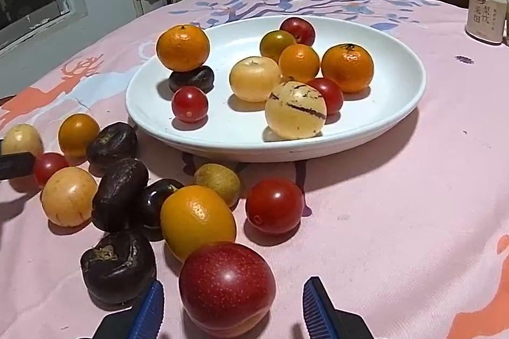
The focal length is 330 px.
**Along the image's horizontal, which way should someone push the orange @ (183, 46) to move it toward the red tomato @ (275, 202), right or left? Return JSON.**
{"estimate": "right"}

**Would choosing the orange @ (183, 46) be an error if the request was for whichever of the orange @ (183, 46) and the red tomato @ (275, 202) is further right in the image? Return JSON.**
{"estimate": "yes"}

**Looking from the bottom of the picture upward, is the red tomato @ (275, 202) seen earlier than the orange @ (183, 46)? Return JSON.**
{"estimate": "yes"}

